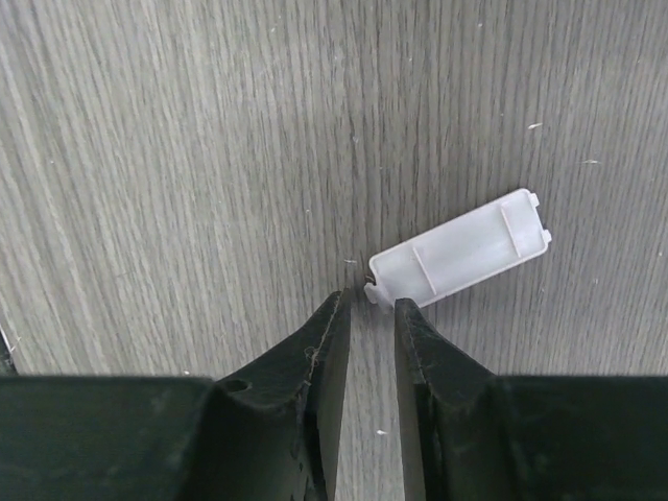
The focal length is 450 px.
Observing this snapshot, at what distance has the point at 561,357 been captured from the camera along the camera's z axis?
16.3 cm

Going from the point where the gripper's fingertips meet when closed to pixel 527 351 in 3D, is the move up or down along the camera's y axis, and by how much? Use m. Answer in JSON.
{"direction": "down", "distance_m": 0.020}

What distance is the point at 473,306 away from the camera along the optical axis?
0.506ft

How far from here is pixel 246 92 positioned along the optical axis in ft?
0.419

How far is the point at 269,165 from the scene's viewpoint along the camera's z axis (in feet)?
0.446

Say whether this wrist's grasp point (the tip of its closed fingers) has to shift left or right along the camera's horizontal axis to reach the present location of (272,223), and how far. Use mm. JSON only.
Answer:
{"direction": "left", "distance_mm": 31}

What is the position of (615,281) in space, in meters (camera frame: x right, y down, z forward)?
(0.099, 0.011, 0.149)

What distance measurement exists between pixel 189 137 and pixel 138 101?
0.016 metres

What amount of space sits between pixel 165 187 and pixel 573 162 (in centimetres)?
12.4

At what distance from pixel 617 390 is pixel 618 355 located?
0.160 metres

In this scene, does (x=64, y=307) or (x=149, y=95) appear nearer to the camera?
(x=149, y=95)

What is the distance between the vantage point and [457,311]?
0.510 ft

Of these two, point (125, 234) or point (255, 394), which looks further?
point (125, 234)

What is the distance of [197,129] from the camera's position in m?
0.133

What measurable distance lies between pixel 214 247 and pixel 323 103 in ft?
0.186

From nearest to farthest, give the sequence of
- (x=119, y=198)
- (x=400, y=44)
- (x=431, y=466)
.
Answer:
(x=431, y=466) → (x=400, y=44) → (x=119, y=198)

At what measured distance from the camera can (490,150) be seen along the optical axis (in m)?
0.132

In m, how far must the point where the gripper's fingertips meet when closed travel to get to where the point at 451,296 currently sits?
0.029

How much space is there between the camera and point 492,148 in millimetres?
132

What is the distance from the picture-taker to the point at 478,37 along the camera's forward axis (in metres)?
0.120

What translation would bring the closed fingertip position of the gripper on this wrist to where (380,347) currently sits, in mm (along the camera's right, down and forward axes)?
(5, 18, 13)

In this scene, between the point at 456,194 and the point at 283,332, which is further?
the point at 283,332

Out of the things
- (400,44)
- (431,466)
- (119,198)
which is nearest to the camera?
(431,466)

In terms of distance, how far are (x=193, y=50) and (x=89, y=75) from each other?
0.096 ft

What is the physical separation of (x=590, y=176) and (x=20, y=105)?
166 millimetres

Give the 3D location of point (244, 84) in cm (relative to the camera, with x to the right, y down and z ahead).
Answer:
(-2.4, -4.6, 12.7)

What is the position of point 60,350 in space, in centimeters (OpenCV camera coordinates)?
(-9.4, 3.4, 16.5)
